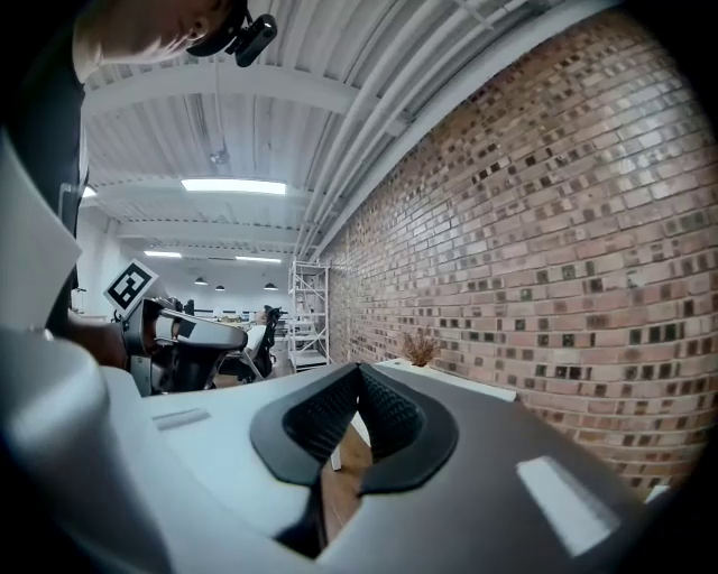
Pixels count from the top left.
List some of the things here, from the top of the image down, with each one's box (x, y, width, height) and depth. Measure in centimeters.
- white metal shelf: [286, 260, 44, 111], 277.5 cm
- black office chair: [237, 305, 46, 78], 165.3 cm
- dried brown plant: [403, 331, 36, 36], 77.7 cm

